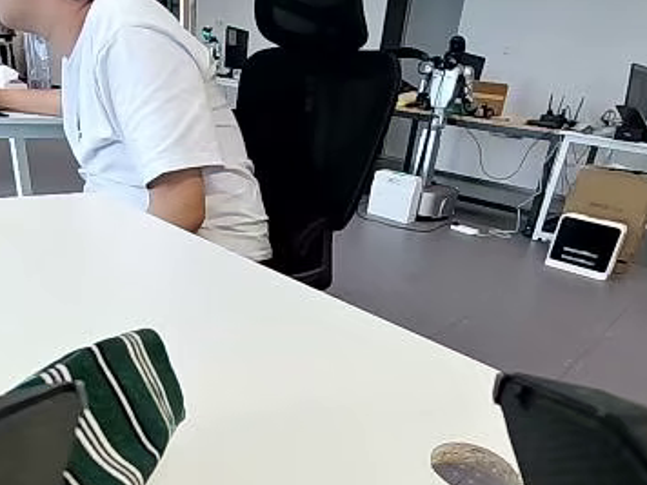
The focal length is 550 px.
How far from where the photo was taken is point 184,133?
3.034 feet

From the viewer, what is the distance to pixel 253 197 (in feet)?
3.28

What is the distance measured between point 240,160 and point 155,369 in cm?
78.1

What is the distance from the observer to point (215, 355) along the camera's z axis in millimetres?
396

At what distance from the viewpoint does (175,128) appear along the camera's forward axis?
0.92 meters

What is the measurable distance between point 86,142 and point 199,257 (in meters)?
0.49

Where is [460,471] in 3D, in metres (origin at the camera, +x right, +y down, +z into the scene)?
(0.079, 0.131, 0.301)

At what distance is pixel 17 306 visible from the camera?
43.6cm

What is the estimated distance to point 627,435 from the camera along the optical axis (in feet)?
0.22

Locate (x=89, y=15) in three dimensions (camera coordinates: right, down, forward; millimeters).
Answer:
(-384, -366, 966)

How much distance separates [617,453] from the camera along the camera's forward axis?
6.6 cm

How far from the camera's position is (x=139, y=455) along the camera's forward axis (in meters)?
0.23

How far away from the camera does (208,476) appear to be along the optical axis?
0.27m

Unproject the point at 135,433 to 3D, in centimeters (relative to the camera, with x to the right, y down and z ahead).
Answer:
(-8.2, 8.3, 22.9)

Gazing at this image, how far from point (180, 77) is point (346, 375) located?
27.85 inches

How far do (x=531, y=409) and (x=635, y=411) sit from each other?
0.064 ft

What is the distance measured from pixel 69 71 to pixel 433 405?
905mm
